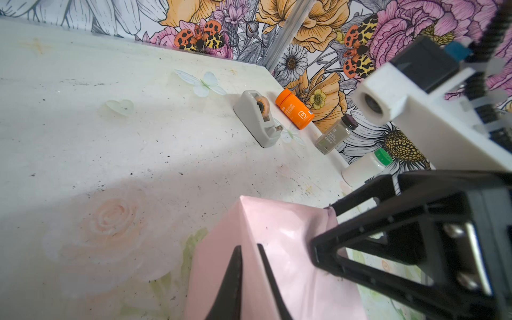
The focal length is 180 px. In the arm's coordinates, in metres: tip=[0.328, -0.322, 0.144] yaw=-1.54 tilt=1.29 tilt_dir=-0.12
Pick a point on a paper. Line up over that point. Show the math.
Paper: pixel (276, 230)
Spot straight below the gripper: (184, 300)
Offset right in the picture ≈ 0.021 m
Offset up in the picture ≈ 0.017 m
Picture right, in the arm's axes = (cos(yaw), sin(yaw)) = (cos(-1.54), sin(-1.54)) = (0.031, -1.000)
Picture up, in the arm's axes = (-sin(yaw), cos(yaw)) = (1.000, 0.031)
Move = offset right × picture right + offset up × picture up = 0.021 × (0.031, -1.000) + 0.017 × (1.000, 0.031) = (0.018, -0.020) m
New position = tip + move = (0.328, -0.322) + (0.018, -0.020) = (0.346, -0.342) m
Length of the move = √(0.018² + (-0.020)²) = 0.027 m
Lined up already (within 0.02 m)? 0.027 ≥ 0.02, so no
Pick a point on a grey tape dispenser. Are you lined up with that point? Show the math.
Grey tape dispenser: pixel (257, 119)
Spot straight below the gripper: (184, 300)
Offset right in the picture ≈ 0.072 m
Offset up in the picture ≈ 0.282 m
Picture right, in the arm's axes = (cos(yaw), sin(yaw)) = (cos(-1.54), sin(-1.54)) = (0.031, -1.000)
Picture up, in the arm's axes = (-sin(yaw), cos(yaw)) = (1.000, 0.031)
Move = offset right × picture right + offset up × picture up = 0.072 × (0.031, -1.000) + 0.282 × (1.000, 0.031) = (0.284, -0.063) m
New position = tip + move = (0.328, -0.322) + (0.284, -0.063) = (0.612, -0.385) m
Length of the move = √(0.284² + (-0.063)²) = 0.291 m
Lined up (within 0.02 m)? 0.291 ≥ 0.02, so no
